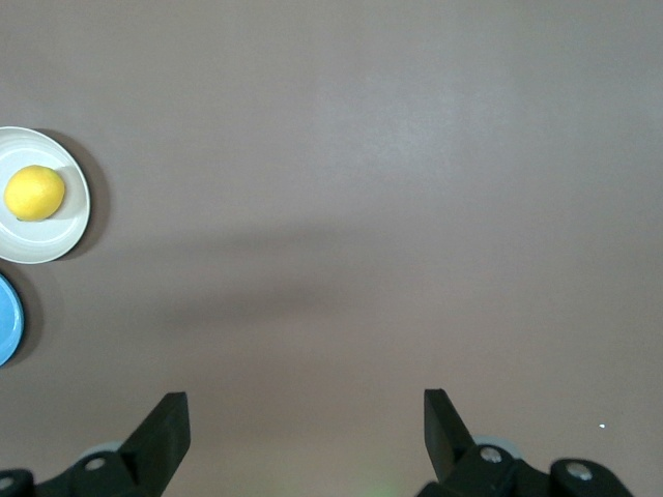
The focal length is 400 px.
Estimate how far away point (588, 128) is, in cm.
56.9
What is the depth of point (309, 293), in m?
0.628
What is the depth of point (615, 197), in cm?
58.6
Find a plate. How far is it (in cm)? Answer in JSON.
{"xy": [33, 242], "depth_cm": 61.7}
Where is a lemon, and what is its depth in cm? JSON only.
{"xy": [35, 191], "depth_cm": 55.3}
